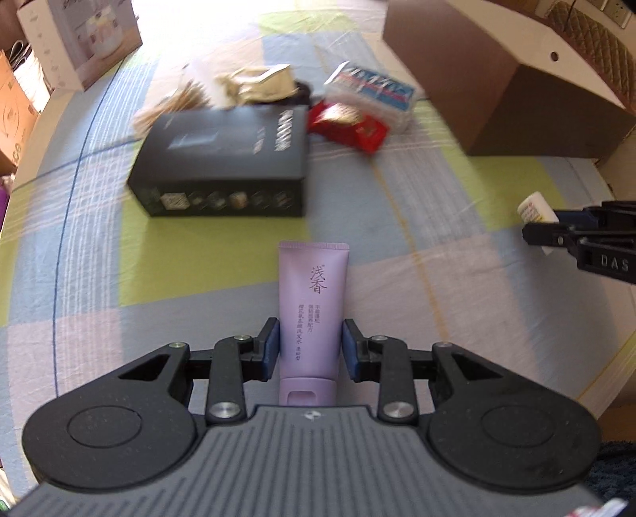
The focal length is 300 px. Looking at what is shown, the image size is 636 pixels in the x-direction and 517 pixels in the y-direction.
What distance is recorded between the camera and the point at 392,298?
19.3 centimetres

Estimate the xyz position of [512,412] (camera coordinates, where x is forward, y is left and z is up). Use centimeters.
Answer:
(5.0, -4.7, -3.7)

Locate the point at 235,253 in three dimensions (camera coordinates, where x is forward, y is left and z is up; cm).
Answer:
(20.2, 5.4, 0.0)

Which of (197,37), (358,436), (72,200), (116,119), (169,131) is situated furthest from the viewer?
(197,37)

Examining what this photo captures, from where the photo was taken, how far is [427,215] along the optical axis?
0.223 meters

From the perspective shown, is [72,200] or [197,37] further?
[197,37]

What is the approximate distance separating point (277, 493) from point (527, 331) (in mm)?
231

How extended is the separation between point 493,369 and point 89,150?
0.371 metres

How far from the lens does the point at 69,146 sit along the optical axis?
242 mm

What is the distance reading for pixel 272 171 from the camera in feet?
0.588

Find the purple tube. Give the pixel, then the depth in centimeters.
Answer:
(313, 302), 14.8 centimeters

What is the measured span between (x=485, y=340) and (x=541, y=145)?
0.798 feet

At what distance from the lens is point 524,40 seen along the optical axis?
6.89 inches

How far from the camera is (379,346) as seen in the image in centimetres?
10.1

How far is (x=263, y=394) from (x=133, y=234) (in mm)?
156

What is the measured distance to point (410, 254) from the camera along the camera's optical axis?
208mm

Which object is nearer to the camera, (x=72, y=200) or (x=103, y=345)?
(x=103, y=345)

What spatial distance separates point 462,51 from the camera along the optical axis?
0.670ft
